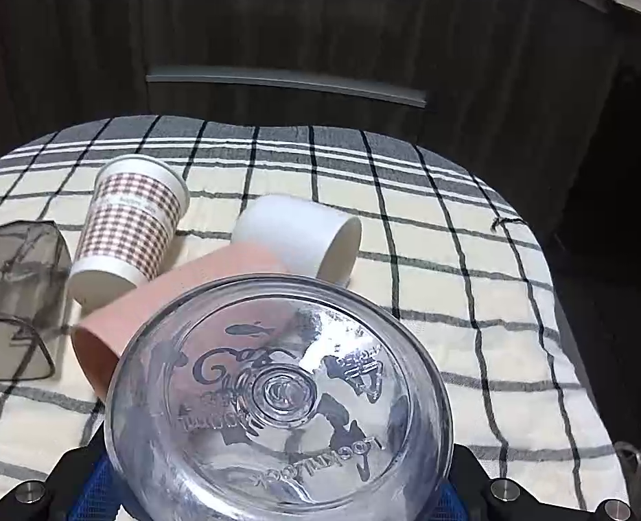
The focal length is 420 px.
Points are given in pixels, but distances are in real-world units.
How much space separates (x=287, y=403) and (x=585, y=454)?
0.242 metres

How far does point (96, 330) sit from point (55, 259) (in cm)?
10.7

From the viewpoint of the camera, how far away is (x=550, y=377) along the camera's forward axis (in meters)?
0.258

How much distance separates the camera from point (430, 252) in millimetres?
339

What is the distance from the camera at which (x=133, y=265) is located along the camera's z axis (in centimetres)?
22.8

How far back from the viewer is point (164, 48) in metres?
0.760

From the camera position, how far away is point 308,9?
2.350 ft

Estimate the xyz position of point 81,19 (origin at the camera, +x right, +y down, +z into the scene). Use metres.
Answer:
(-0.484, -0.533, 0.690)

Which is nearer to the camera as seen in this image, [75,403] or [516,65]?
[75,403]

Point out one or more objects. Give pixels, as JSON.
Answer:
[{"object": "clear plastic cup", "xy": [280, 443]}]

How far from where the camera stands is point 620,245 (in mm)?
708

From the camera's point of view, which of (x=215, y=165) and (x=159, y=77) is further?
(x=159, y=77)

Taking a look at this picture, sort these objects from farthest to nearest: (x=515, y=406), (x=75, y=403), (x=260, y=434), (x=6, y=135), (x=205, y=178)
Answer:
(x=6, y=135)
(x=205, y=178)
(x=515, y=406)
(x=75, y=403)
(x=260, y=434)

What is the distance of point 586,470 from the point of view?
0.205 m

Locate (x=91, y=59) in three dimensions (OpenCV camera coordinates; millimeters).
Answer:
(-483, -459, 758)

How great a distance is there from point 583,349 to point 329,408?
927 mm

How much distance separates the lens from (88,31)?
713 millimetres

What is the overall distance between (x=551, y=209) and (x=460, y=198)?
2.372ft
